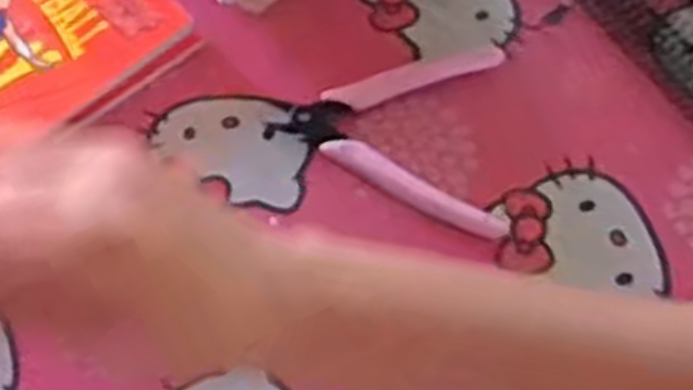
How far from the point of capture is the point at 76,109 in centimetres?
54.8

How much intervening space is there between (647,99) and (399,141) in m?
0.13

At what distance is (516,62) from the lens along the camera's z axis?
58.6cm

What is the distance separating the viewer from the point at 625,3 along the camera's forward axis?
23.84 inches

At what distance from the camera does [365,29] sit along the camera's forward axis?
592mm

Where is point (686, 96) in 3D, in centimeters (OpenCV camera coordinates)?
(16.9, -5.1, 58.3)

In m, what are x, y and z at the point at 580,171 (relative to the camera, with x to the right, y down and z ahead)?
(0.112, -0.013, 0.562)

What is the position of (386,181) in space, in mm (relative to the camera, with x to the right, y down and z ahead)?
(18, -7, 546)

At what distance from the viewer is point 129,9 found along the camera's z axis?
0.57 metres

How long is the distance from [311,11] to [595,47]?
14.8 centimetres

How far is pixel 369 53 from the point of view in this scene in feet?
1.92

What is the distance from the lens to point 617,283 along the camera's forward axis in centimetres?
53.7

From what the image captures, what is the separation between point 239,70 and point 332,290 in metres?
0.24

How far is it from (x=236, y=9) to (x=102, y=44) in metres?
0.08

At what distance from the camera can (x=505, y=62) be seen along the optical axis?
0.58 metres

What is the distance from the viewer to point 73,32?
0.56m
